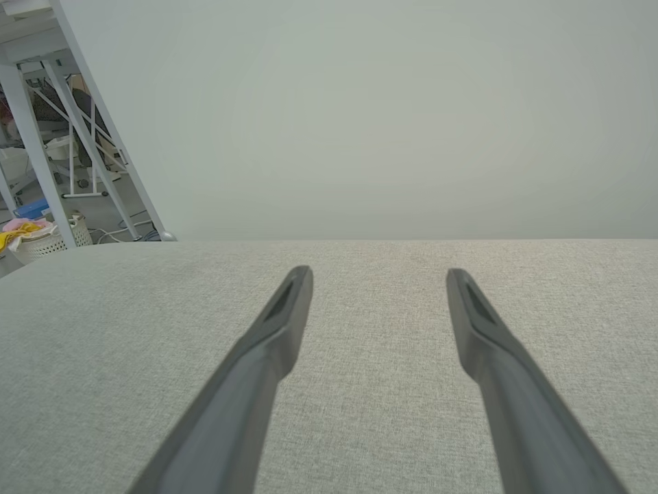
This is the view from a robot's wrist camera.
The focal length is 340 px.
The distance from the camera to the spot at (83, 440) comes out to 0.26 meters.
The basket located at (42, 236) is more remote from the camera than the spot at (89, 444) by 1.12 meters.
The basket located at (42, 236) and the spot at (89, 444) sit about 1.46 meters from each other.
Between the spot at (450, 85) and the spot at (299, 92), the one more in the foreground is the spot at (450, 85).
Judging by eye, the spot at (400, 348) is 0.27 meters from the camera.
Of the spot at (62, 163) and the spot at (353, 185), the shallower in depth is the spot at (353, 185).
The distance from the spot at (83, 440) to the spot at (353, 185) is 0.53 meters.
